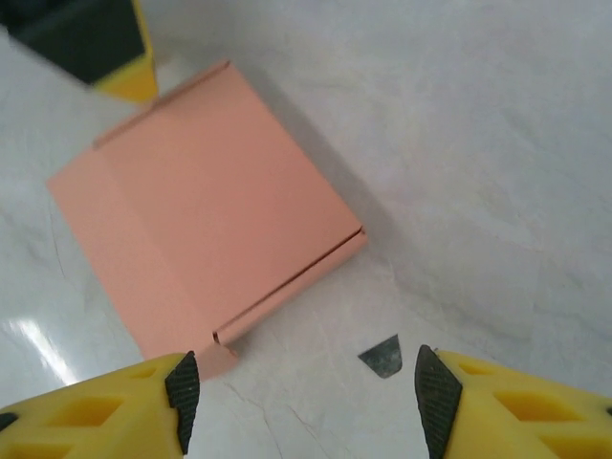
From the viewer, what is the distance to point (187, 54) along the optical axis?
11.92 inches

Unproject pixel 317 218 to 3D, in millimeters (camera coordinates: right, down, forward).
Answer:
(9, -7, 216)

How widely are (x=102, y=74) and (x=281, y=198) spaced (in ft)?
0.370

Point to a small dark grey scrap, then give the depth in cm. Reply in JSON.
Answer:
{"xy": [382, 356], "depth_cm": 23.4}

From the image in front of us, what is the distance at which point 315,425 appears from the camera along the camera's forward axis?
0.224 metres

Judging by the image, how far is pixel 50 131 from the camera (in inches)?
11.18

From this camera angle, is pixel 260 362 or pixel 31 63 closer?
pixel 260 362

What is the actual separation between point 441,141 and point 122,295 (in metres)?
0.237

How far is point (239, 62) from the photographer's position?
0.299 m

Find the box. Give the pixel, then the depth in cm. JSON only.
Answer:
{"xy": [210, 220], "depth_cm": 21.8}

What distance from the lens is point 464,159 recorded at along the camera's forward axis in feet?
0.892

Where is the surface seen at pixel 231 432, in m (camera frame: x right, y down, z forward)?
(-0.042, 0.121, 0.223)

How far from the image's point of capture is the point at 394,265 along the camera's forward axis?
25.1 cm

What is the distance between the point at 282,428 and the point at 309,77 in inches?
9.82

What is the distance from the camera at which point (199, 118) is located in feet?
0.779

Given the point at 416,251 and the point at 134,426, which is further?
the point at 416,251

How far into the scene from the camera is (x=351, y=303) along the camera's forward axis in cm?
24.4

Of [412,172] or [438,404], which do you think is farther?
[412,172]

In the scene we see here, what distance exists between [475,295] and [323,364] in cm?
10.8
